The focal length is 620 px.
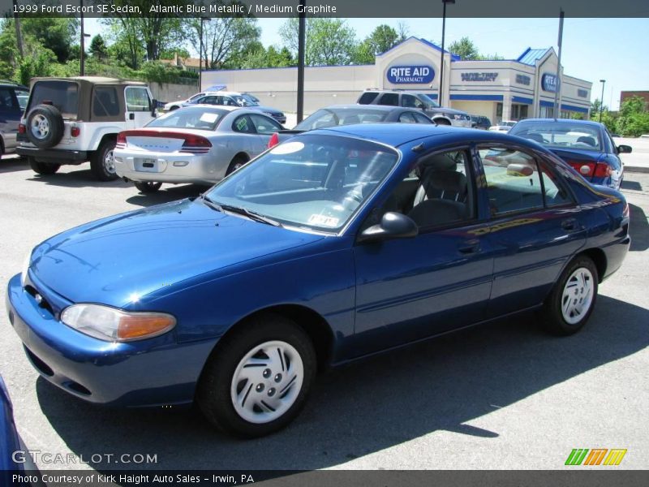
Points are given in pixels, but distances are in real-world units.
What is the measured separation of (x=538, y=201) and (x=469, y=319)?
44.2 inches

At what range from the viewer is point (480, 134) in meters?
4.41

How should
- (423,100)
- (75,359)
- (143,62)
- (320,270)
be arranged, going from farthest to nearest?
1. (143,62)
2. (423,100)
3. (320,270)
4. (75,359)

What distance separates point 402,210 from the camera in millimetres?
3863

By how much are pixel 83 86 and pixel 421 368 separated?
31.8 feet

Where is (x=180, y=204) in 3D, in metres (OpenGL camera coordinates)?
(-1.01, 0.28, -4.38)

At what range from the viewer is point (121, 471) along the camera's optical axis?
2928mm

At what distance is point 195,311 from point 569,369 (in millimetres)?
2776

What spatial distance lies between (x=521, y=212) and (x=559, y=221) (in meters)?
0.42

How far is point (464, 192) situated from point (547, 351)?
1.45m

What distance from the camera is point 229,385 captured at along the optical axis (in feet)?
10.1

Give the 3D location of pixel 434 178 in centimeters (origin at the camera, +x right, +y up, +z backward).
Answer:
(74, 43, -419)

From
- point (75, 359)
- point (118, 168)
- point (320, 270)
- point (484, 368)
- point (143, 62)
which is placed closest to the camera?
point (75, 359)

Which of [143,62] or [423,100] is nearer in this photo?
[423,100]

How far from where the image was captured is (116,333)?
2826mm

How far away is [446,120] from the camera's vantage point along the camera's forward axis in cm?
1658

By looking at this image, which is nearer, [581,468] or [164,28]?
[581,468]

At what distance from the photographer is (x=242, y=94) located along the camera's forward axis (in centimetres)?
3353

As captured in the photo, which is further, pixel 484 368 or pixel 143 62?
pixel 143 62

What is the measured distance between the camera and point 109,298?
2920mm

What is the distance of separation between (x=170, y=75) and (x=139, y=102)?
2106 inches

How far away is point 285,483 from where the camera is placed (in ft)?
9.55

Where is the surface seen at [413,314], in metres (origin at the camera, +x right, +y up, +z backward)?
(0.54, -0.43, -3.78)
